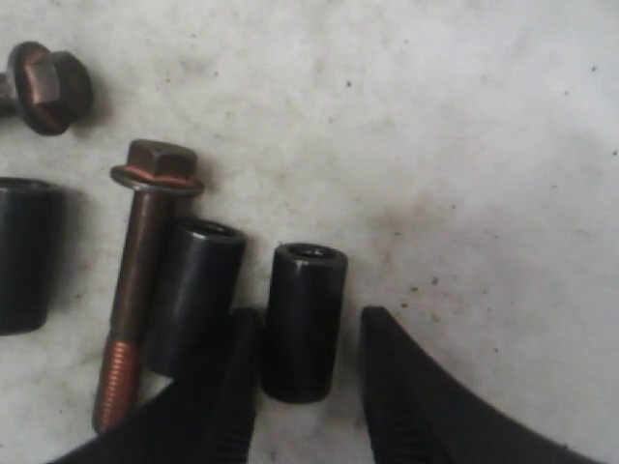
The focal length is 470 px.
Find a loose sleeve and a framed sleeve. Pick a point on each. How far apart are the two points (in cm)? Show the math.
Loose sleeve: at (20, 252), depth ≈ 10.5 cm
Framed sleeve: at (303, 289), depth ≈ 10.5 cm
Difference across the image ≈ 6.3 cm
Depth difference = 10.5 − 10.5 = 0.0 cm
Total distance = √(difference across the image² + depth difference²) = √(6.3² + 0.0²) = 6.3 cm
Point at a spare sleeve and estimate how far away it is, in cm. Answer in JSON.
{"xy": [193, 289], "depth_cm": 10.4}
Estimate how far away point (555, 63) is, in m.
0.114
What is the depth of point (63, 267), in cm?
11.9
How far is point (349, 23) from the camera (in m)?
0.113
